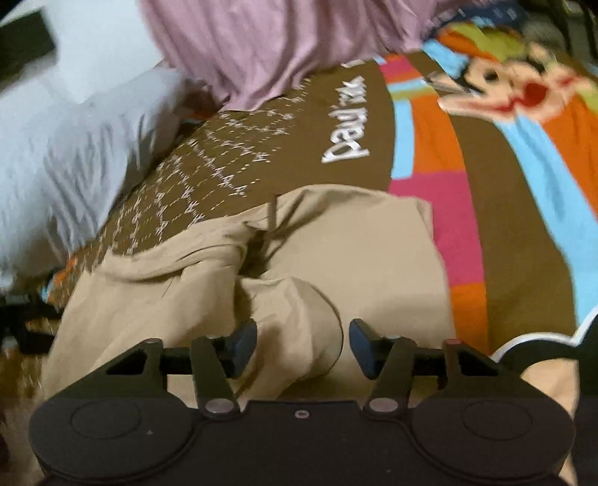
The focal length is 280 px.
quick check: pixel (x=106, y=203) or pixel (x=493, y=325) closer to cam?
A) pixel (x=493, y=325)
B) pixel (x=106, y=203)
A) pixel (x=493, y=325)
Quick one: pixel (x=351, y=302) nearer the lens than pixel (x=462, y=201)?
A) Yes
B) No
A) Yes
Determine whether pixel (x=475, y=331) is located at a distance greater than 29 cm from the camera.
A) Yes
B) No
B) No
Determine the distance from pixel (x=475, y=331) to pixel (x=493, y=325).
1.3 cm.
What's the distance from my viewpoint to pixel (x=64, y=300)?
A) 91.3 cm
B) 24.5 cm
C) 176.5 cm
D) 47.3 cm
D) 47.3 cm
